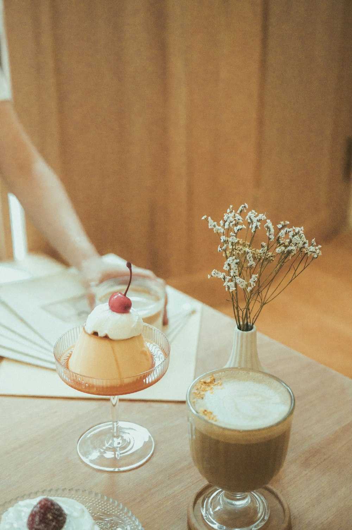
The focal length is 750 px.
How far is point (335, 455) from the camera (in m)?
0.66
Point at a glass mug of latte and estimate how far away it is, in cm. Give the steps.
Location: (138, 296)
Edge pixels: (101, 282), (163, 306)
Apparent span = sqrt((163 - 101)**2 + (306 - 282)**2) = 66 px
True span ~ 7.5 cm
Depth = focal length * true span / apparent span = 750 * 7.5 / 66 = 85.2 cm
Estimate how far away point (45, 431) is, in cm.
69.0
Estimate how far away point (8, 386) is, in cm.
74.7
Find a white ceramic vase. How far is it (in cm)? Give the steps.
Location: (244, 350)
Edge pixels: (244, 331), (245, 367)
Apparent span = sqrt((245 - 244)**2 + (367 - 331)**2) = 36 px
True span ~ 3.3 cm
Depth = focal length * true span / apparent span = 750 * 3.3 / 36 = 68.8 cm
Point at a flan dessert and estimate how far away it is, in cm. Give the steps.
Location: (112, 347)
Edge pixels: (105, 393), (128, 263)
Apparent span = sqrt((128 - 105)**2 + (393 - 263)**2) = 132 px
True span ~ 11.5 cm
Depth = focal length * true span / apparent span = 750 * 11.5 / 132 = 65.3 cm
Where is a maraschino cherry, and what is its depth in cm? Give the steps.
Location: (121, 298)
Edge pixels: (117, 312), (130, 263)
Apparent span = sqrt((130 - 117)**2 + (312 - 263)**2) = 51 px
True span ~ 4.4 cm
Depth = focal length * true span / apparent span = 750 * 4.4 / 51 = 64.7 cm
